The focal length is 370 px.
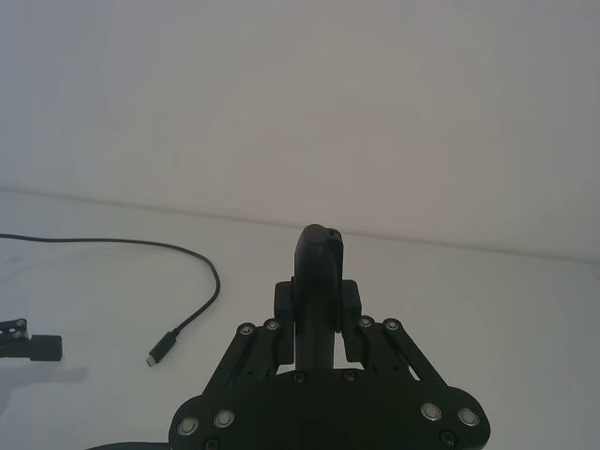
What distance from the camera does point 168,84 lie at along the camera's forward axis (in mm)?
469

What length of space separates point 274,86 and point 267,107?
2.7 cm

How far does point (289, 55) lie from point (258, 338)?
386mm

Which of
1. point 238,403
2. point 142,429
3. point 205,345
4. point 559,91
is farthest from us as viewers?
point 559,91

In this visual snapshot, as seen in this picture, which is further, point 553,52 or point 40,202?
point 40,202

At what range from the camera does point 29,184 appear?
565mm

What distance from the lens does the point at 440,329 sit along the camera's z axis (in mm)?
349

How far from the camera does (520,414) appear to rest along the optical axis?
272 mm

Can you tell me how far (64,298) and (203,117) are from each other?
269mm

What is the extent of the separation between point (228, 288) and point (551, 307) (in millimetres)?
340

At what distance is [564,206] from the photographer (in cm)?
47.9

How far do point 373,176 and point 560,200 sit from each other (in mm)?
243

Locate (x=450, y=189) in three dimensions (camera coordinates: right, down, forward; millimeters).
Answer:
(201, -48, 497)

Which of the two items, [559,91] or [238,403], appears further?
[559,91]

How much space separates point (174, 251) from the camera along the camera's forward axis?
44.2 centimetres

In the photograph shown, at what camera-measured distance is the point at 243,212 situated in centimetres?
54.2

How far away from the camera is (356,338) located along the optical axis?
0.486 feet

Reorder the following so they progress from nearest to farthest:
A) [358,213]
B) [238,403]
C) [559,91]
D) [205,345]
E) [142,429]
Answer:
[238,403], [142,429], [205,345], [559,91], [358,213]

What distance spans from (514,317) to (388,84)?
11.57 inches

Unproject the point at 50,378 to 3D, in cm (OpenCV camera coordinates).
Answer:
(-20.0, 12.2, 29.0)

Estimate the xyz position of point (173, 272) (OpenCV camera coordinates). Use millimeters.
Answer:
(-142, 53, 408)

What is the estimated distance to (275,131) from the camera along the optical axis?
1.597 feet

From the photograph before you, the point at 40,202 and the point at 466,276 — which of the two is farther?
the point at 40,202
